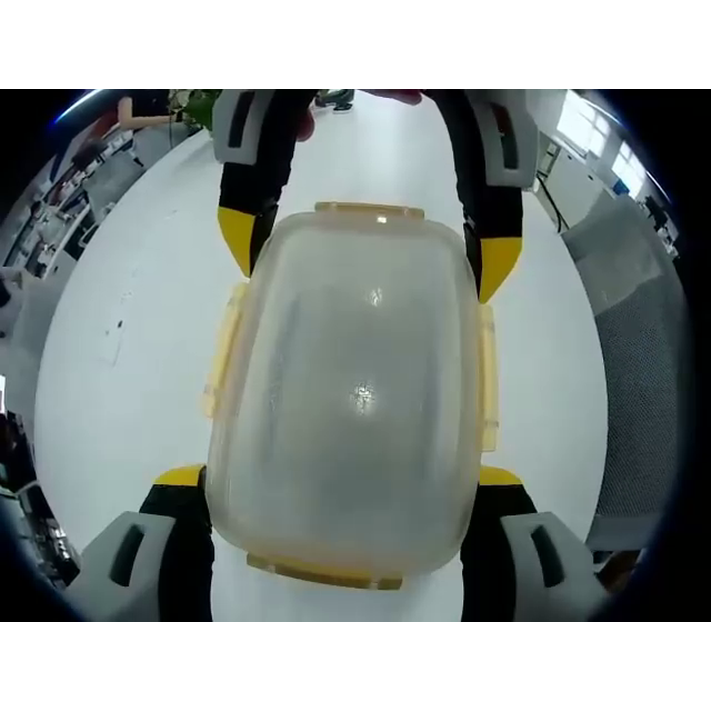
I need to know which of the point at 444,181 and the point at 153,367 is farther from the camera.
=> the point at 444,181
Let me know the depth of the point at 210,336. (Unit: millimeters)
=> 172mm
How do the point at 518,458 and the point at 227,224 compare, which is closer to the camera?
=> the point at 227,224
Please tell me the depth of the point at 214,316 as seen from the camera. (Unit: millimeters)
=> 177mm
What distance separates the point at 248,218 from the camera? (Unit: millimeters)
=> 88mm
